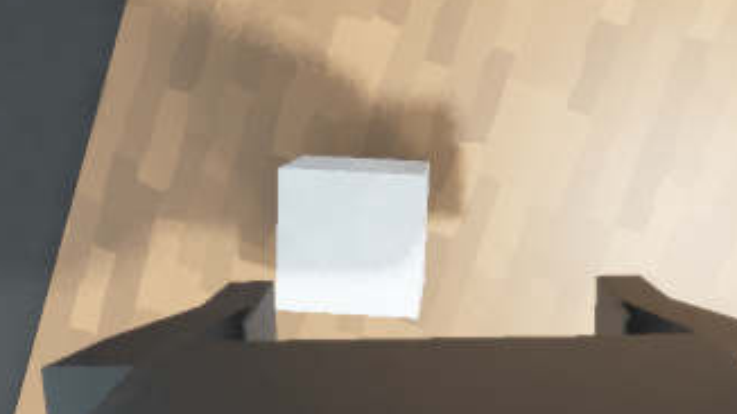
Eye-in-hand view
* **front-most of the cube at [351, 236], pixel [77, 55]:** The cube at [351, 236].
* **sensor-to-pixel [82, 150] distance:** 27.3 centimetres.
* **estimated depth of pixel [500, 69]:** 25.3 centimetres.
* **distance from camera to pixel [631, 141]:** 25.2 centimetres.
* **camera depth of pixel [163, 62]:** 26.4 centimetres.
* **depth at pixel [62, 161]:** 27.4 centimetres.
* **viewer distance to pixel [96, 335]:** 27.9 centimetres.
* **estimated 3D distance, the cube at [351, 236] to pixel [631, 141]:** 9.3 centimetres.
